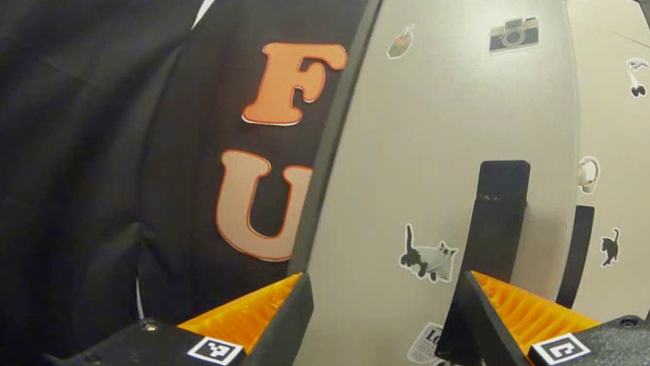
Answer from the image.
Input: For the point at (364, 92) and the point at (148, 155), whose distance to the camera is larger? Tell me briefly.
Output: That's the point at (148, 155).
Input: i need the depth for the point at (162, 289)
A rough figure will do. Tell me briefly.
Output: Looks like 0.85 m.
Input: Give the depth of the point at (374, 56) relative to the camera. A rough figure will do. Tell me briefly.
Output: I'd say 0.33 m.
